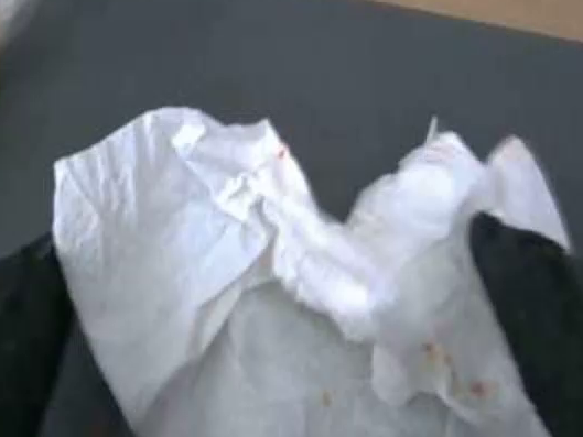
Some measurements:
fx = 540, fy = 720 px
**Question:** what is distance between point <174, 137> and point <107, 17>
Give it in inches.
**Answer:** Somewhere around 2.4in.

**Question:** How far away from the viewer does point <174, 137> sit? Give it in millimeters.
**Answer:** Point <174, 137> sits about 114mm away.

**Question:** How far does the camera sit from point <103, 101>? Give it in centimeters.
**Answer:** The depth is 13.9cm.

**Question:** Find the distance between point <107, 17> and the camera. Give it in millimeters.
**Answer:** 156mm or so.

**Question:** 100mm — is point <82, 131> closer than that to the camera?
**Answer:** No

